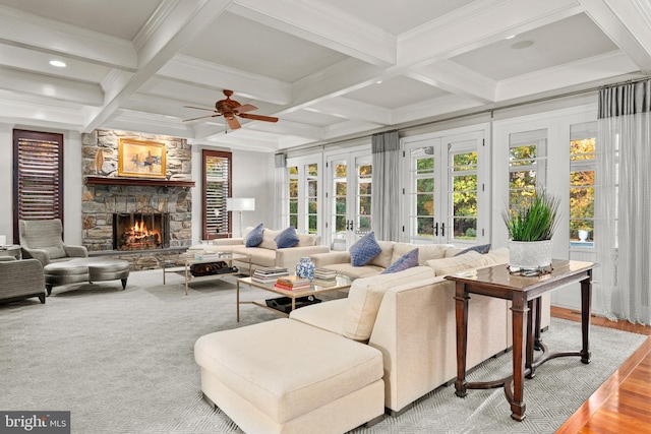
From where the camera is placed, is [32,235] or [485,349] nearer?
[485,349]

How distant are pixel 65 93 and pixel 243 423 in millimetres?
5017

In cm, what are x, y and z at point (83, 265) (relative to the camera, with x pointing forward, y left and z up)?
(546, 330, -67)

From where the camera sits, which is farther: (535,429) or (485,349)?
(485,349)

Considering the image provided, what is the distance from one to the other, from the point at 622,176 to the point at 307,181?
5.69 metres

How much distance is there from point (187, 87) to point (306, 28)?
2.75m

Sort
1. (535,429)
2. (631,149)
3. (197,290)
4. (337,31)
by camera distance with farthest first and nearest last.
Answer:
(197,290)
(631,149)
(337,31)
(535,429)

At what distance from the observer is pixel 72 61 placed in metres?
4.44

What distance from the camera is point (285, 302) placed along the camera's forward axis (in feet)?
13.4

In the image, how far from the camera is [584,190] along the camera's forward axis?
4.55 m

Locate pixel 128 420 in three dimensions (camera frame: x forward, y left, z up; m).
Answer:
(2.22, 1.09, -1.13)

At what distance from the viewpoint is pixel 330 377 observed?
6.34 ft

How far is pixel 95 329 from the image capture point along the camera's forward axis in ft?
12.7

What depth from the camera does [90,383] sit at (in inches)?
105

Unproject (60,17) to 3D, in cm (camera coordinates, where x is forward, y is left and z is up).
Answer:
(344, 228, 171)

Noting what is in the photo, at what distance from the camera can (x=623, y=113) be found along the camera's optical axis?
4105mm

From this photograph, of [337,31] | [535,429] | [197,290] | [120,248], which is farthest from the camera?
[120,248]

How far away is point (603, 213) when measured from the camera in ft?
13.9

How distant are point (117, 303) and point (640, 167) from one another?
5.99 meters

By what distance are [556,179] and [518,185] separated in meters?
0.46

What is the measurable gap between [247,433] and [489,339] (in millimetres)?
1882

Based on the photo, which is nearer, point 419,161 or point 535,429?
point 535,429

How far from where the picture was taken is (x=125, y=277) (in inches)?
224
